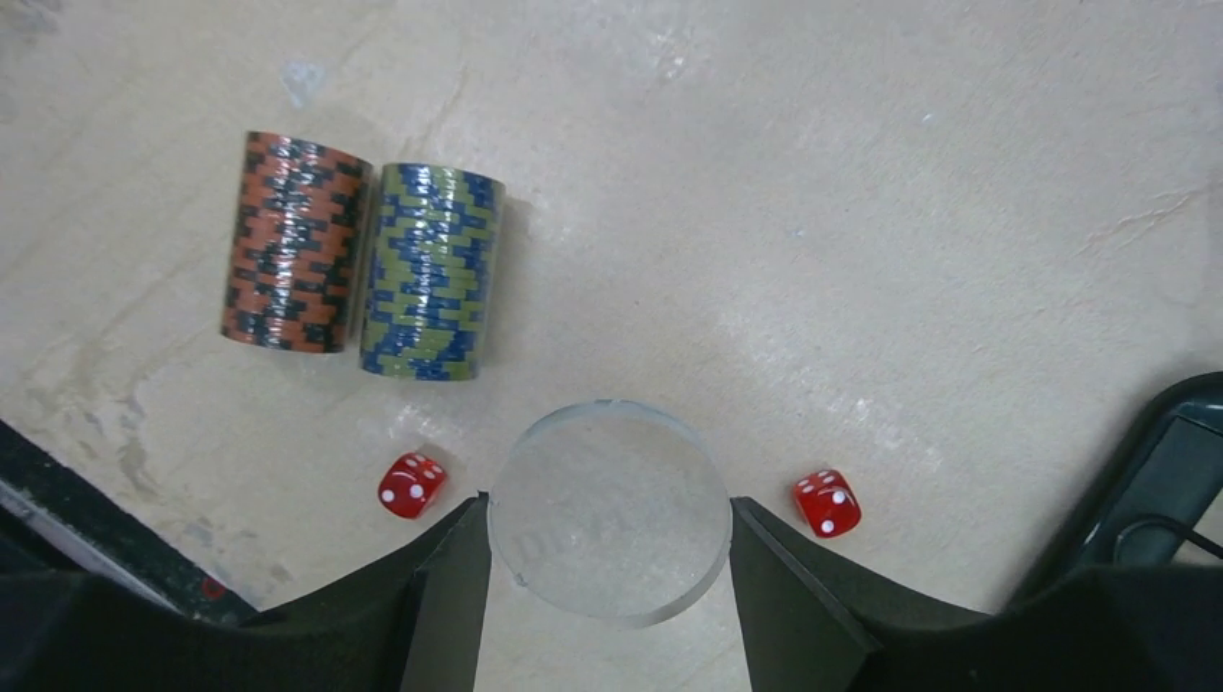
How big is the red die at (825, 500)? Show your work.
Actual span ≈ 2.1 cm
Edge pixels: (812, 474), (841, 532)
Apparent span = √((841 − 812)² + (532 − 474)²) = 65 px
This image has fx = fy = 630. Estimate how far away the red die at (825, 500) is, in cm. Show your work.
Distance from the camera = focal length × actual span ÷ apparent span = 630 × 2.1 ÷ 65 = 20.4 cm
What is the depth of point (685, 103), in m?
0.220
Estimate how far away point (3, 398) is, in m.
0.248
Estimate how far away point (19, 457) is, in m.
0.249
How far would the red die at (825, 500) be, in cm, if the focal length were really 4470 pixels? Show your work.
Distance from the camera = focal length × actual span ÷ apparent span = 4470 × 2.1 ÷ 65 = 144.4 cm
